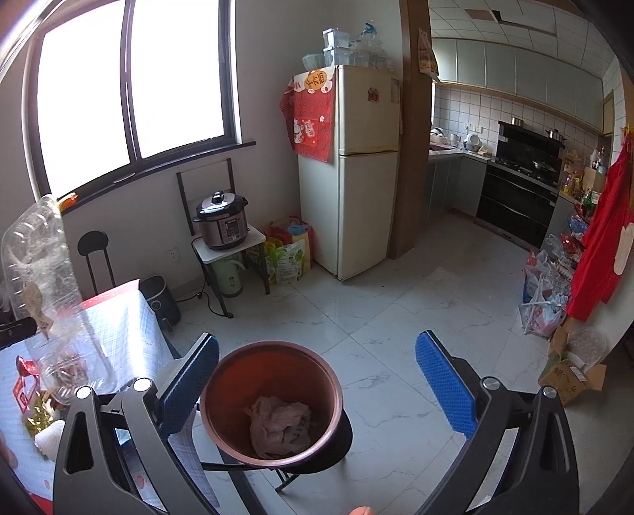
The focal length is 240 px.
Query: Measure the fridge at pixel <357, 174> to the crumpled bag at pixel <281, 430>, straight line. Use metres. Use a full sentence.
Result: The distance of the fridge at pixel <357, 174> from the crumpled bag at pixel <281, 430> is about 1.25m.
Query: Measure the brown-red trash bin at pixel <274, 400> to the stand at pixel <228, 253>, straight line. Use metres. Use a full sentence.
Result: The distance of the brown-red trash bin at pixel <274, 400> from the stand at pixel <228, 253> is about 0.91m.
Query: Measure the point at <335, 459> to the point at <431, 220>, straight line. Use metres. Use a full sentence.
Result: The distance of the point at <335, 459> from the point at <431, 220> is about 2.49m.
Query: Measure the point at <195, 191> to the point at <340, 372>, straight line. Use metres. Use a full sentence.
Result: The distance of the point at <195, 191> from the point at <340, 372> is about 1.35m.
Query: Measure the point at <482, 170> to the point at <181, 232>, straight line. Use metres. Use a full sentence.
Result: The distance of the point at <482, 170> from the point at <181, 232> is about 2.94m.
